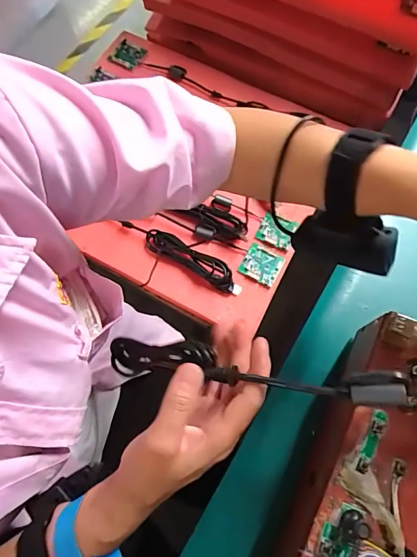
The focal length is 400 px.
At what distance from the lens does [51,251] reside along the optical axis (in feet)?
0.91

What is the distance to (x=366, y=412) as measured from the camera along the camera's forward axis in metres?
0.26

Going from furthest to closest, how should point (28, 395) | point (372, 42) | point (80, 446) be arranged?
point (372, 42) > point (80, 446) > point (28, 395)

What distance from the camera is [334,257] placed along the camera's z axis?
0.30 meters

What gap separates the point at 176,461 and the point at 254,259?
44.1 centimetres

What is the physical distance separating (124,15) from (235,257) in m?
1.37

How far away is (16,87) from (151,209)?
128 millimetres

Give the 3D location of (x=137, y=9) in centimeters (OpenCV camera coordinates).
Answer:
(-26.9, -101.9, 152.0)

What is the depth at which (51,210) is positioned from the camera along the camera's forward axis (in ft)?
0.78

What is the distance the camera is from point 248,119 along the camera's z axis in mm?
303

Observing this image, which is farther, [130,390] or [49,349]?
[130,390]

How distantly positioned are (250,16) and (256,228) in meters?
0.35

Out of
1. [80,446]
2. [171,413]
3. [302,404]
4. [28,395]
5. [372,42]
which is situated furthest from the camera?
[372,42]

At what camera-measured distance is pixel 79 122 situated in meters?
0.23

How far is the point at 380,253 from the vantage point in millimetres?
280

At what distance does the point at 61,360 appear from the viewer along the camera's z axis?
0.920 feet

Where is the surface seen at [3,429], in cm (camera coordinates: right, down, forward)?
(-13.2, 9.8, 25.8)

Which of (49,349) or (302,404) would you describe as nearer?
(49,349)

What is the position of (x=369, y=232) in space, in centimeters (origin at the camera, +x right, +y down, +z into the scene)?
(11.4, -3.3, 28.3)

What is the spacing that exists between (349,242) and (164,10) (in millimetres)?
679

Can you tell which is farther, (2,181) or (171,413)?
(171,413)

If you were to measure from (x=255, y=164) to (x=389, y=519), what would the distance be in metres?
0.25

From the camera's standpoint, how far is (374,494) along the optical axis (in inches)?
9.47
